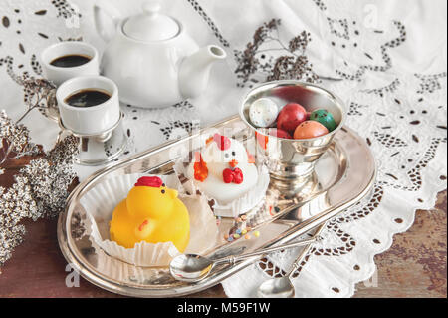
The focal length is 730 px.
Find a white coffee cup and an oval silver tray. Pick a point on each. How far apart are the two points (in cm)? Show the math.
White coffee cup: at (92, 113), depth ≈ 71.0 cm
Oval silver tray: at (273, 226), depth ≈ 68.3 cm
Offset across the image ≈ 20.5 cm
Depth offset = 71.0 − 68.3 = 2.7 cm
Total distance = √(offset across the image² + depth offset²) = √(20.5² + 2.7²) = 20.7 cm
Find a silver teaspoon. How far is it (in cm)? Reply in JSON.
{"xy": [206, 264], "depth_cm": 63.4}
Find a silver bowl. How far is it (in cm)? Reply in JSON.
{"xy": [292, 150], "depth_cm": 70.7}
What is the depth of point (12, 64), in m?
0.85
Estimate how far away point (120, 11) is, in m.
0.87
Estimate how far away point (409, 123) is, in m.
0.84
